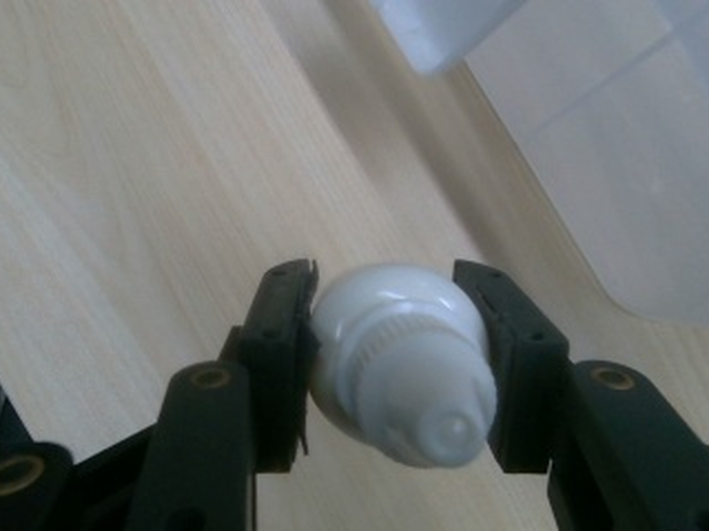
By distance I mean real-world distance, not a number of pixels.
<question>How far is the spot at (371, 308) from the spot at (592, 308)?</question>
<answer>My estimate is 5.7 in.</answer>
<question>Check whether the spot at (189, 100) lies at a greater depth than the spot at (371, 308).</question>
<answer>yes</answer>
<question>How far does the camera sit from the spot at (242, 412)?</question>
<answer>The spot at (242, 412) sits about 2.4 in away.</answer>
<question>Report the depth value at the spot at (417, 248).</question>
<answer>Roughly 7.3 in.</answer>
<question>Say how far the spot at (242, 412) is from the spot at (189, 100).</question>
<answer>Best guess: 6.0 in.</answer>
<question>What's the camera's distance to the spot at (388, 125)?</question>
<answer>Estimated at 7.3 in.</answer>
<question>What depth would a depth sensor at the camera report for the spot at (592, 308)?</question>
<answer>Depth: 7.5 in.</answer>
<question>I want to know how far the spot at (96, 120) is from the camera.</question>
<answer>Approximately 7.0 in.</answer>
